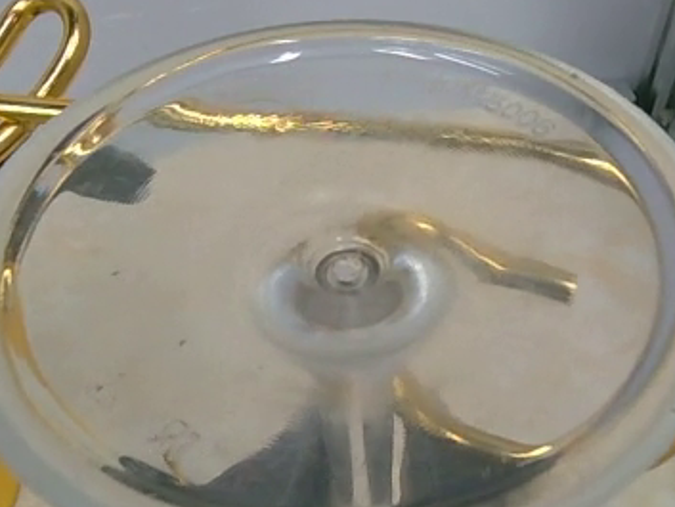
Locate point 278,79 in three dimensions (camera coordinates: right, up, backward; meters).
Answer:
(-0.012, 0.035, -0.154)

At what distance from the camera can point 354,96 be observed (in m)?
0.15

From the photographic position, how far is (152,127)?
141mm

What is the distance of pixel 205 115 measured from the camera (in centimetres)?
14.6

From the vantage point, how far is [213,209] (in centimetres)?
13.2

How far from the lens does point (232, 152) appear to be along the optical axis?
0.464 ft

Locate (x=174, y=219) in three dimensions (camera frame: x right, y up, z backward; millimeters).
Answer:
(-27, 6, -128)

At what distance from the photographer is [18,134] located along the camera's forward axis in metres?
0.14

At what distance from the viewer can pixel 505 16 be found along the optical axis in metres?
0.50

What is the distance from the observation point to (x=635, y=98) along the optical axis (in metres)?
0.54

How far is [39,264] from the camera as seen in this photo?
11.4cm

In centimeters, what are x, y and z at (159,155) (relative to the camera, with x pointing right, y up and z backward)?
(-3.1, 1.7, -13.7)

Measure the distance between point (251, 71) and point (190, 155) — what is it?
0.03m
